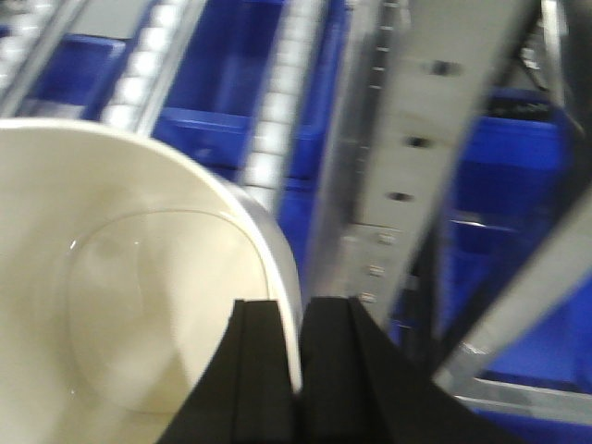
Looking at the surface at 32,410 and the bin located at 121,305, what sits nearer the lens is the surface at 32,410.
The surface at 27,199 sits 5.8 in from the camera.
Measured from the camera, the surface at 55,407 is 6.1 in away.
